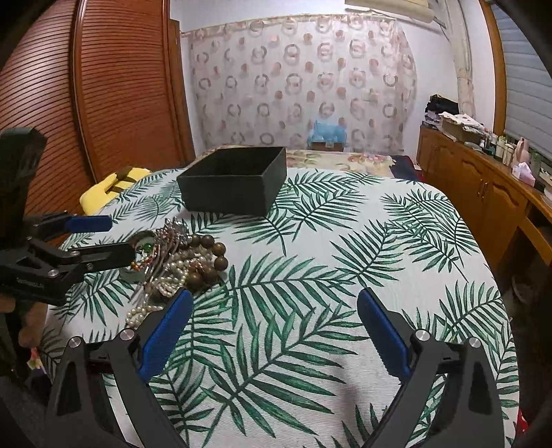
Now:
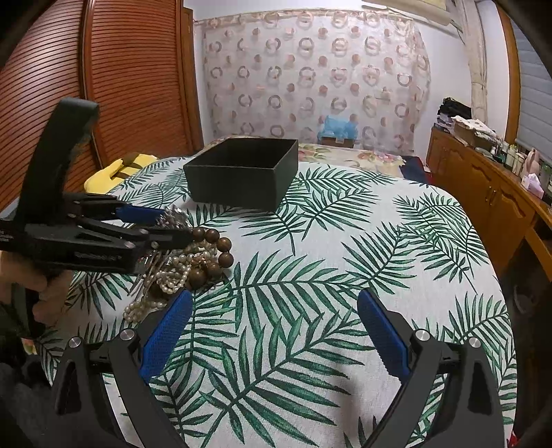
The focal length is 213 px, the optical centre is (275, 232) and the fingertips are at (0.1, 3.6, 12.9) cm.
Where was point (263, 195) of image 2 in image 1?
[253, 201]
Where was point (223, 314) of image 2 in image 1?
[220, 314]
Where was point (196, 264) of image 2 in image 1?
[193, 269]
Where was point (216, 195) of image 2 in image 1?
[209, 204]
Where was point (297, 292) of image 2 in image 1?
[289, 290]
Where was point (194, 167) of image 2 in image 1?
[187, 178]
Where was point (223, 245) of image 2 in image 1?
[218, 250]
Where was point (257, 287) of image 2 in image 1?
[251, 287]
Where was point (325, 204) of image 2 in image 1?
[314, 207]
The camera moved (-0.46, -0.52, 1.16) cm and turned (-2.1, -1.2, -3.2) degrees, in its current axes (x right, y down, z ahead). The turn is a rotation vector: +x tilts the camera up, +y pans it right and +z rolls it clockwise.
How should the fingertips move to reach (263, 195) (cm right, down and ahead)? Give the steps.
In image 1: (253, 201)
Lens distortion: small
Corrected for the turn = (253, 201) rotated by (2.1, 1.2, 3.2) degrees = (259, 192)
Parallax in x = 259 - 263 = -4 px, too small to triangulate
Estimated depth ~ 24.6 cm
Right of the camera = (x - centre x) * depth / focal length = (263 - 275) * 24.6 / 213 = -1.4 cm
Down from the camera = (y - centre y) * depth / focal length = (195 - 232) * 24.6 / 213 = -4.3 cm
From the fingertips = (right, down, depth) - fingertips = (-1.4, -4.3, 24.6) - (0.1, 3.6, 12.9) = (-1.5, -7.9, 11.7) cm
Would closing now pinch that exact spot? no
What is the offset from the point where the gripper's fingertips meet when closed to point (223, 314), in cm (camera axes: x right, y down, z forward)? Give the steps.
In image 1: (220, 314)
Lens distortion: small
Corrected for the turn = (220, 314) rotated by (2.1, 1.2, 3.2) degrees = (221, 302)
Parallax in y = 302 - 314 = -12 px
Pixels from centre = 302 - 232 = 70 px
Depth = (focal length * move down - pixels from centre * move ahead) / parallax = (213 * (-0.52) - 70 * 1.16) / (-12) = (-110.76 - 81.2) / (-12) = -191.96 / (-12) = 16.0 cm
Right of the camera ~ -4.2 cm
Down from the camera ~ 6.7 cm
From the fingertips = (right, down, depth) - fingertips = (-4.2, 6.7, 16.0) - (0.1, 3.6, 12.9) = (-4.3, 3.1, 3.1) cm
Would closing now pinch that exact spot? no
